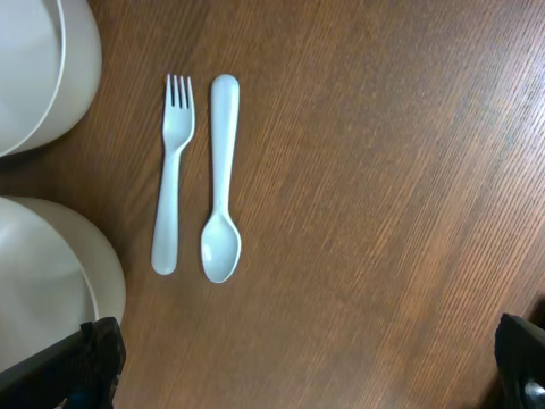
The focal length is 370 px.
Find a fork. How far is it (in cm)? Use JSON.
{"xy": [178, 126], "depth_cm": 28.9}
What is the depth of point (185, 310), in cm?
31.9
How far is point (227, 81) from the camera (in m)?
0.28
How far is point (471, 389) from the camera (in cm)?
29.6
